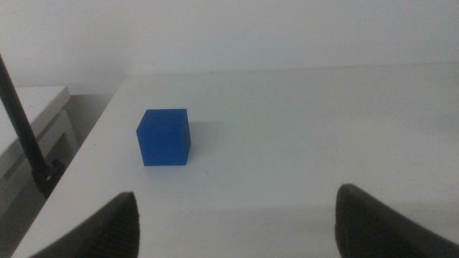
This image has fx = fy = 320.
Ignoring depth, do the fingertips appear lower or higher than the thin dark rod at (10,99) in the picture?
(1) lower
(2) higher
1
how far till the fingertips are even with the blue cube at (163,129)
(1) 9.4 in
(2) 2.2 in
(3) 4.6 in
1
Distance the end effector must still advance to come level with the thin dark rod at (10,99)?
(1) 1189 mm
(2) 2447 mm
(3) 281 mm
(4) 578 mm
3
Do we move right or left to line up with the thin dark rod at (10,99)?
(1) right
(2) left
2
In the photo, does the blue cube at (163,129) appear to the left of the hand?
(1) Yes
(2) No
1
